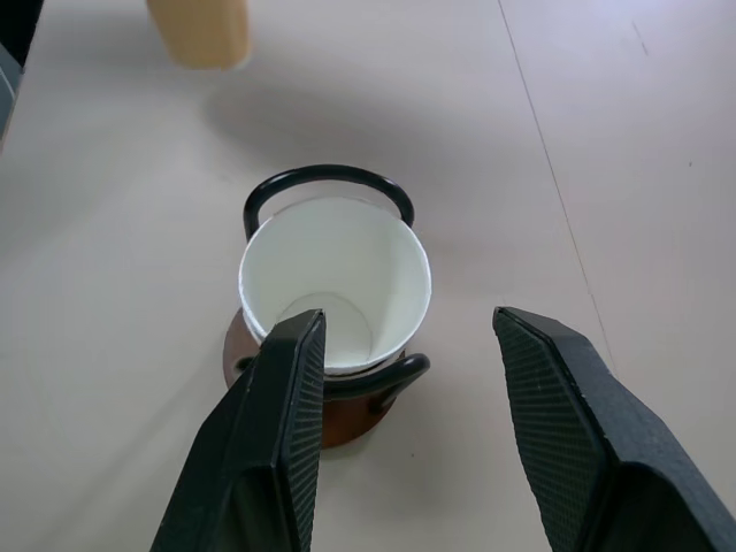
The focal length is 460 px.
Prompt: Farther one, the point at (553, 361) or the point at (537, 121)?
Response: the point at (537, 121)

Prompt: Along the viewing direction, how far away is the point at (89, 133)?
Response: 0.298 m

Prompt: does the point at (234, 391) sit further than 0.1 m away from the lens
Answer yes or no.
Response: no

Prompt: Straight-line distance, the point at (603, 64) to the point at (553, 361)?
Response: 0.454 m

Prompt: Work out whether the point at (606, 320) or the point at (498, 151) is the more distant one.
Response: the point at (498, 151)

